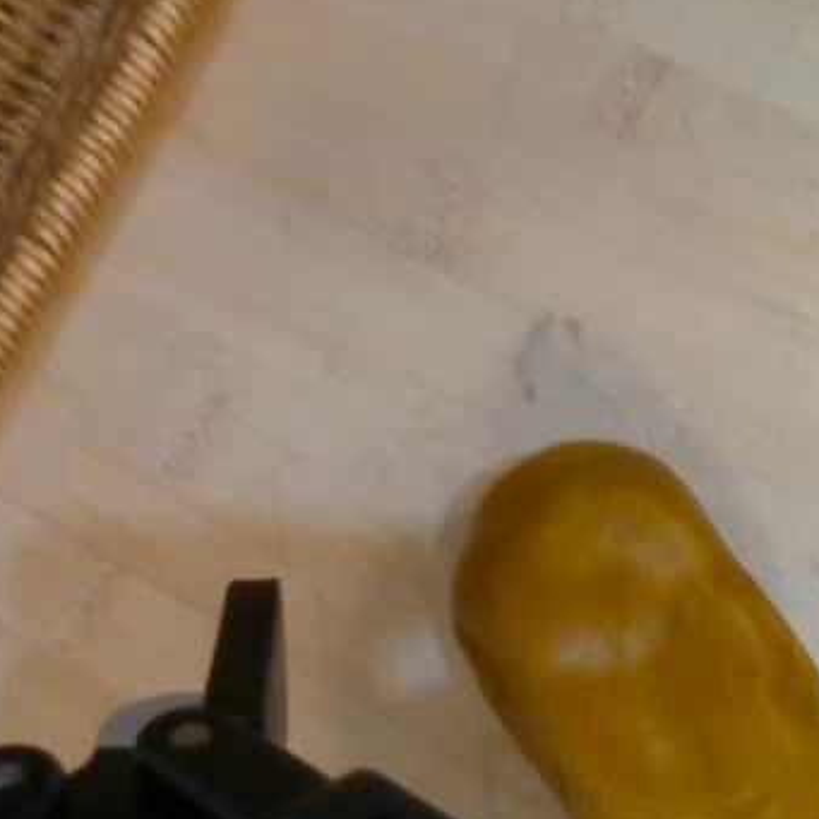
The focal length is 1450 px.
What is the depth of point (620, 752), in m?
0.277
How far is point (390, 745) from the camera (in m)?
0.334
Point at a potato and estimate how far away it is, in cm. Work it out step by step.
Location: (644, 647)
Edge pixels: (524, 750), (757, 586)
Size in the image = √((757 - 524)² + (750 - 586)²) = 285 px
Actual size ≈ 5.7 cm
Depth = focal length × actual size / size in the image = 1450 × 5.7 / 285 = 29.0 cm
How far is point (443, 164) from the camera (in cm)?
35.5
